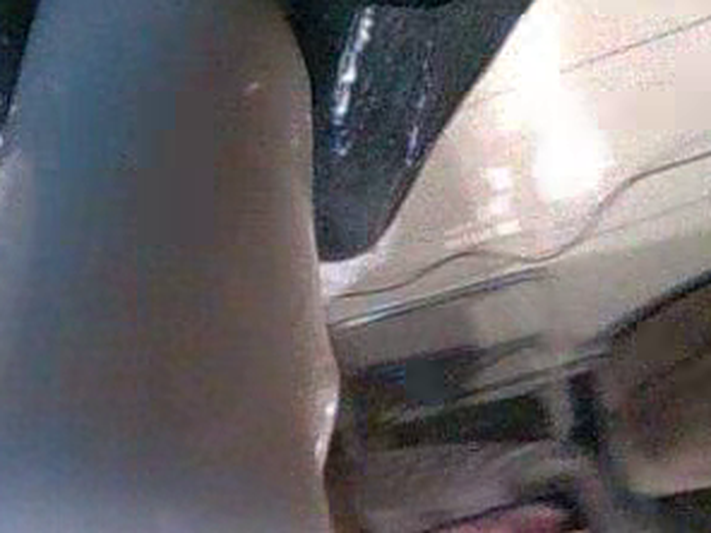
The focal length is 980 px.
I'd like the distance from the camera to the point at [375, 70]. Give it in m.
0.064 meters
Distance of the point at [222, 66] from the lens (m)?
0.061 meters
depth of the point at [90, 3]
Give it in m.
0.063 meters
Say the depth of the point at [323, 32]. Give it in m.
0.063 meters
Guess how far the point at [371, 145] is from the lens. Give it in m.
0.068 meters
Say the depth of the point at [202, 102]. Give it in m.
0.059 meters
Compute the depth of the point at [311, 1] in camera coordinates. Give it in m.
0.064 meters
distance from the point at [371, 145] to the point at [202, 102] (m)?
0.014 meters
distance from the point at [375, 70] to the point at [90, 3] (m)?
0.019 meters
